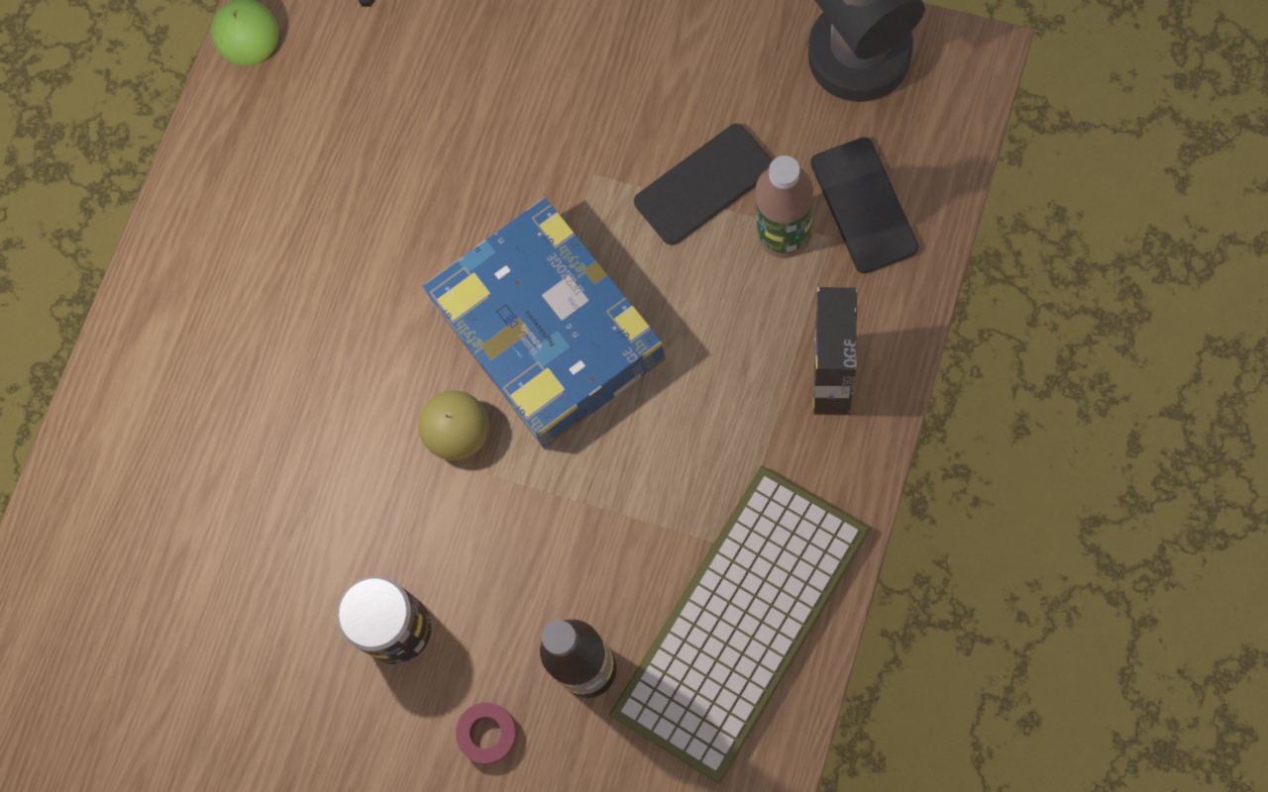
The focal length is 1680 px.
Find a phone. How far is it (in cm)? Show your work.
Pixel: (864, 205)
Edge pixels: (838, 146), (890, 264)
Span in pixels = √((890 − 838)² + (264 − 146)²) = 129 px
Actual span ≈ 14.7 cm
Depth = focal length × actual span ÷ span in pixels = 1680 × 14.7 ÷ 129 = 191.4 cm
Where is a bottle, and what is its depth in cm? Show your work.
Pixel: (784, 208)
Edge pixels: (756, 206), (811, 206)
Span in pixels = 811 − 756 = 55 px
Actual span ≈ 5.6 cm
Depth = focal length × actual span ÷ span in pixels = 1680 × 5.6 ÷ 55 = 171.1 cm
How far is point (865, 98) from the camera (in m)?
1.86
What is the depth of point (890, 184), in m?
1.83
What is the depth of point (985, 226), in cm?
259.9
